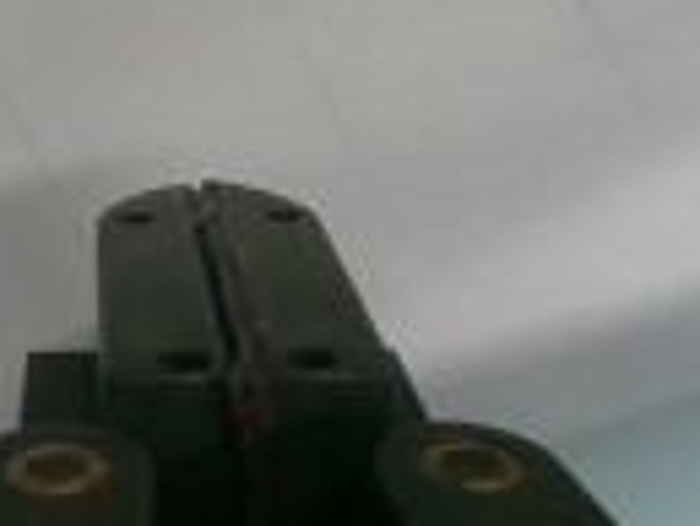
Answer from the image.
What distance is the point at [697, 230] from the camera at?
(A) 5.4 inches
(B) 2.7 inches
(A) 5.4 inches
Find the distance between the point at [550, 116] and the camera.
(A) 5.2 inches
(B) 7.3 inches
(A) 5.2 inches
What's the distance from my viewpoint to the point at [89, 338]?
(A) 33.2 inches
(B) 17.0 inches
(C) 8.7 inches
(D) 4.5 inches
(D) 4.5 inches
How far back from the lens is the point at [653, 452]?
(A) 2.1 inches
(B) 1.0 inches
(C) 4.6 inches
(C) 4.6 inches
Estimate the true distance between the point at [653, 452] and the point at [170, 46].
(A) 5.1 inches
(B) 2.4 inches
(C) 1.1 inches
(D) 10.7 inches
(B) 2.4 inches
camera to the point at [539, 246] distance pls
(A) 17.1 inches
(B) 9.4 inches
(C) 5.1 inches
(C) 5.1 inches
